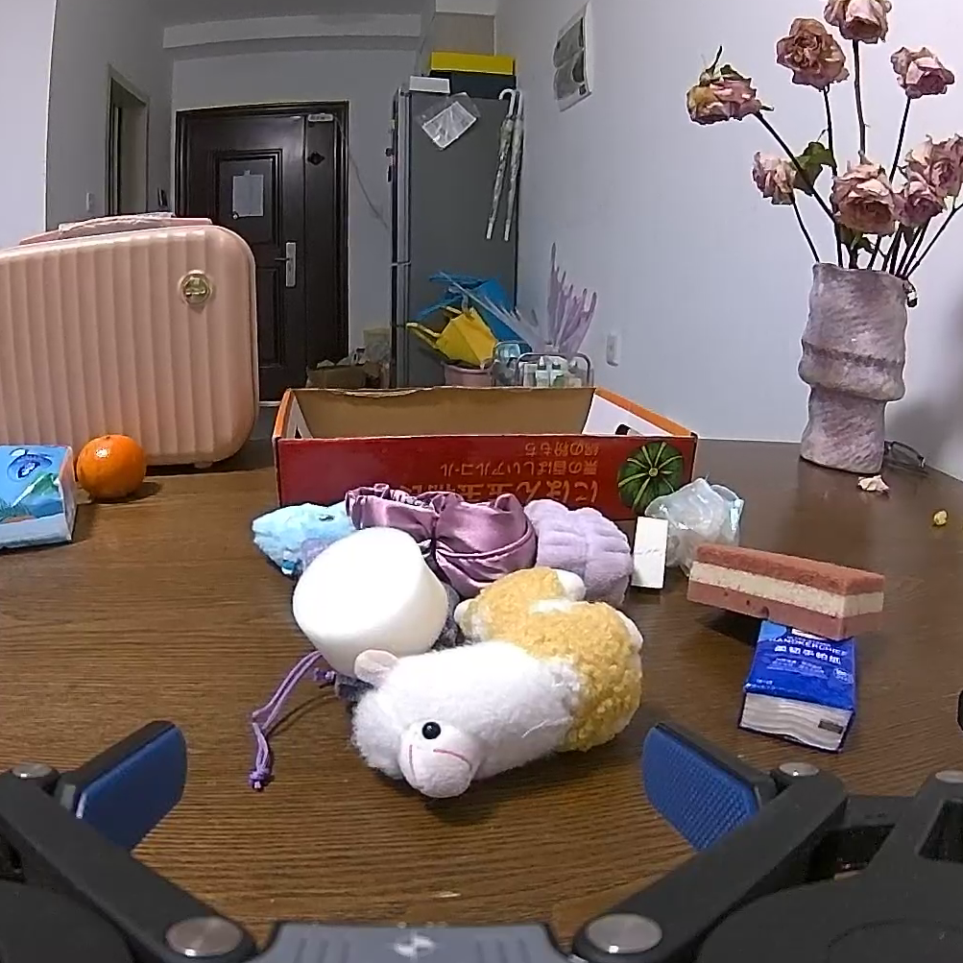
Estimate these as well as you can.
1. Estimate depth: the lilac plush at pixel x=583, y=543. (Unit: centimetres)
It's roughly 38.6 centimeters from the lens.
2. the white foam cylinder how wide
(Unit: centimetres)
Maybe 5.5 centimeters.
